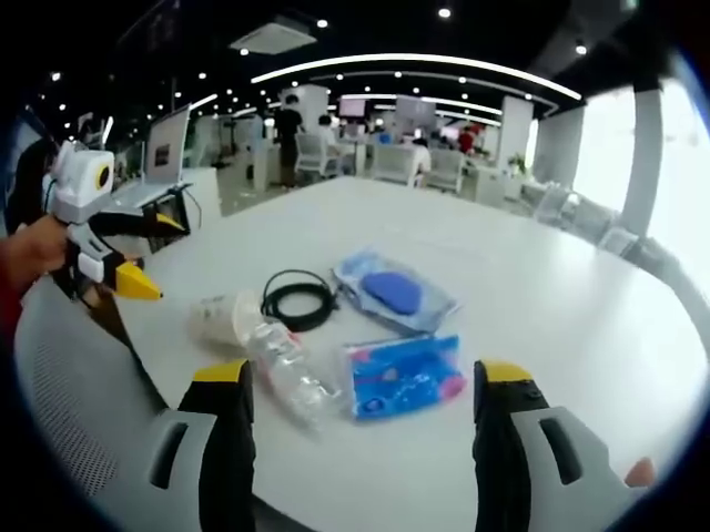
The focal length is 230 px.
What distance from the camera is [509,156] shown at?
13.888 feet

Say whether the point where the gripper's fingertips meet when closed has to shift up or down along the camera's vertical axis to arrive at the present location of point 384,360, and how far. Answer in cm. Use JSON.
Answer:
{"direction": "down", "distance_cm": 5.4}

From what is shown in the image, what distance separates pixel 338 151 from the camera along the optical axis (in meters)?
3.16

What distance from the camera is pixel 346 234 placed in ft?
1.91

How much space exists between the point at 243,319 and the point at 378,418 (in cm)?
18.8

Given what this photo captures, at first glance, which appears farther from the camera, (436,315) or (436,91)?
(436,91)

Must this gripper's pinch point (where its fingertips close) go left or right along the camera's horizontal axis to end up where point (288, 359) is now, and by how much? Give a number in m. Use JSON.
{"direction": "left", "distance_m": 0.079}

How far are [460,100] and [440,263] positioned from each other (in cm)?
594.0

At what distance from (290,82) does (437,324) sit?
616.3cm

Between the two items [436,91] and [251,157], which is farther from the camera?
[436,91]

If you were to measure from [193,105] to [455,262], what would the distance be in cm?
595.0

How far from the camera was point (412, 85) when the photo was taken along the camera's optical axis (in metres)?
4.40

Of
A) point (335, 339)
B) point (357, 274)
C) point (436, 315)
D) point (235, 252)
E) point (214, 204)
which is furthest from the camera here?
point (214, 204)

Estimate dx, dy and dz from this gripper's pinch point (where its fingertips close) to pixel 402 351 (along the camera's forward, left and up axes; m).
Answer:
(0.127, -0.038, -0.049)

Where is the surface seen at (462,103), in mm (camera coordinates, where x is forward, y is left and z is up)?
(4358, -2474, 3823)

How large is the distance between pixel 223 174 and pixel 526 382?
5.18 metres

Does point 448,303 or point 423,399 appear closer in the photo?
point 423,399

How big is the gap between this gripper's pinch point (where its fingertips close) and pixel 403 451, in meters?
0.14

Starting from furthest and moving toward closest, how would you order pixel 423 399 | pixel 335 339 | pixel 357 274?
1. pixel 357 274
2. pixel 335 339
3. pixel 423 399

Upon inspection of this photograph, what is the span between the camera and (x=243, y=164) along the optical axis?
410.2 centimetres

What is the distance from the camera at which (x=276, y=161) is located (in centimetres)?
365.7

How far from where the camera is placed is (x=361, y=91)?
4.63 metres

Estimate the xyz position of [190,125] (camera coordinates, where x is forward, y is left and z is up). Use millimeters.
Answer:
(3206, 3394, 2724)

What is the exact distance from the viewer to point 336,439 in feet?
0.59

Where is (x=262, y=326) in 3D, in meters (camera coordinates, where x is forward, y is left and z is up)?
(0.242, 0.109, -0.073)

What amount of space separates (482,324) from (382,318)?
0.16 meters

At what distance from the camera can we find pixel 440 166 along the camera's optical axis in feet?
9.18
